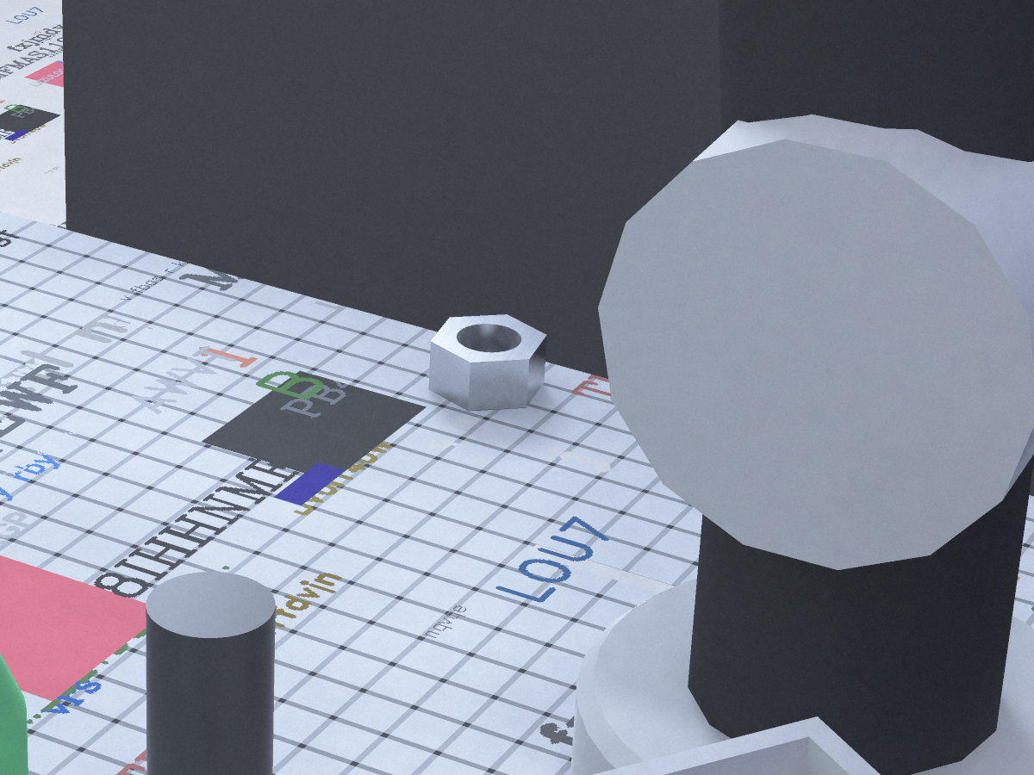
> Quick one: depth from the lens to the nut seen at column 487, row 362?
95.6 cm
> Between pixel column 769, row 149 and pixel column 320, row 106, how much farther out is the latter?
55.5 cm
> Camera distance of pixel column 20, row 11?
392.4 cm
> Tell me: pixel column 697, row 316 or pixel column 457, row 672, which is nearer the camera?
pixel column 697, row 316
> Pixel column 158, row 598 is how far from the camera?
71.1 cm
